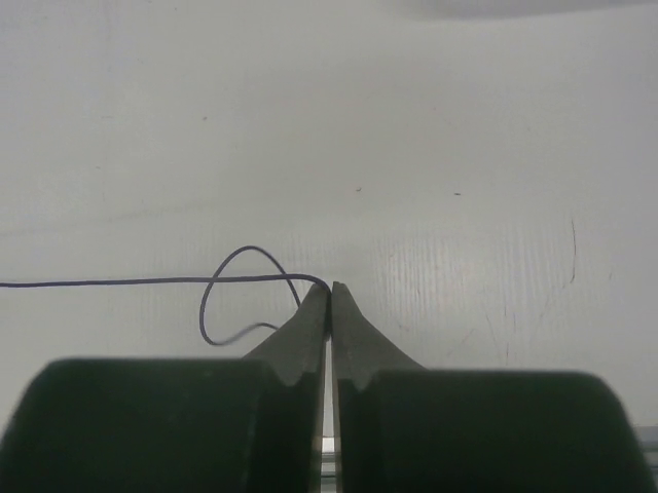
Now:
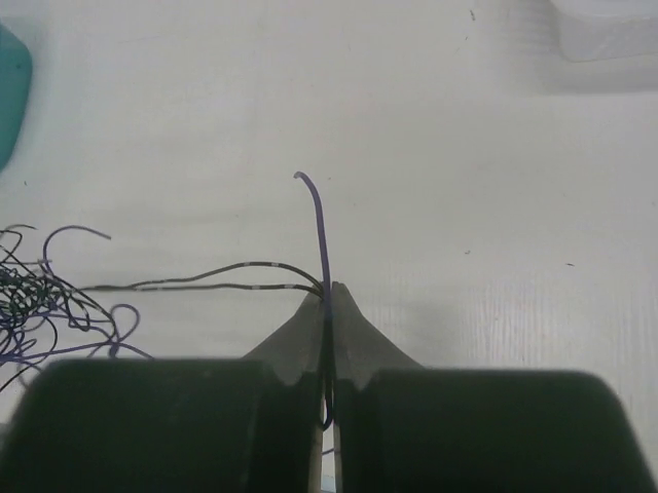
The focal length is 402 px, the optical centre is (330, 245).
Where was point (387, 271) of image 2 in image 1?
[277, 217]
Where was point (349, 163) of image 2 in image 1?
[225, 101]
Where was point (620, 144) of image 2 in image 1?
[496, 72]
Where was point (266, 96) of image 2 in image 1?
[119, 23]
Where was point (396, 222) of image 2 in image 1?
[283, 163]
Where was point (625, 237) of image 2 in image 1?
[504, 164]
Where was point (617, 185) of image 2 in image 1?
[495, 113]
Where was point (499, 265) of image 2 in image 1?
[390, 201]
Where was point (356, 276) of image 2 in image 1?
[244, 226]
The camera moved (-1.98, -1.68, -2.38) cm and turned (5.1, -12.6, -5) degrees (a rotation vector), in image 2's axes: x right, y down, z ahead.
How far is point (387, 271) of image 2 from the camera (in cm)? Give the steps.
In image 1: (277, 217)
Lens distortion: small
With the camera's turn undone = (277, 217) rotated by (-5.1, 12.6, 5) degrees = (367, 252)
Disparity in x = 367 - 387 = -20 px
Pixels from centre = 367 - 330 = 37 px
Depth = (focal length * move right - pixels from centre * move ahead) / disparity = (402 * (-1.98) - 37 * (-2.38)) / (-20) = (-795.96 - (-88.06)) / (-20) = -707.9 / (-20) = 35.4 cm
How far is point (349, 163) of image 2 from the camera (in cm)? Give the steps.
In image 1: (225, 101)
Lens distortion: small
With the camera's turn undone = (225, 101) rotated by (-5.1, 12.6, 5) degrees = (328, 139)
Disparity in y = 139 - 163 = -24 px
Pixels from centre = 139 - 245 = -106 px
Depth = (focal length * move down - pixels from centre * move ahead) / disparity = (402 * (-1.68) - (-106) * (-2.38)) / (-24) = (-675.36 - 252.28) / (-24) = -927.64 / (-24) = 38.7 cm
